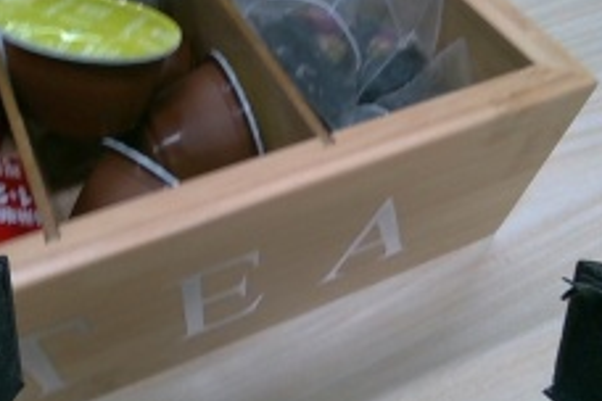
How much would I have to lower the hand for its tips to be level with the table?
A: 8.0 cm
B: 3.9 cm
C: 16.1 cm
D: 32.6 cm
A
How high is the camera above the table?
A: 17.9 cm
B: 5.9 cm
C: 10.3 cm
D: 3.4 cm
A
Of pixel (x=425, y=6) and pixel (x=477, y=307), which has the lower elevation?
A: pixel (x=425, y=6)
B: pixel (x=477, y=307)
B
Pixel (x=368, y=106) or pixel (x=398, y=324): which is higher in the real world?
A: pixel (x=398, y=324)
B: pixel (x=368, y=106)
B
